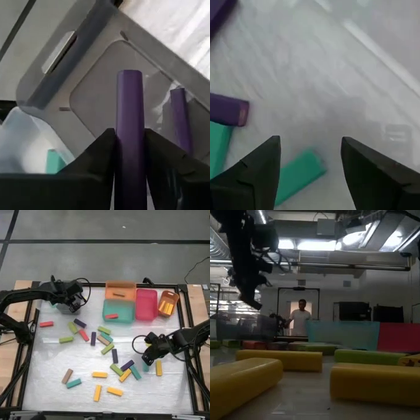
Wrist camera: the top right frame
<question>What planar move lines the claw up with the teal block seen at (299, 174), no forward motion? (in millimeters)</question>
<answer>Left: 5 millimetres, then down: 53 millimetres.</answer>
<question>What is the forward (approach-axis) distance from the jaw tips to the teal block seen at (299, 174)? (in millimeters)</question>
<answer>Approximately 45 millimetres.</answer>
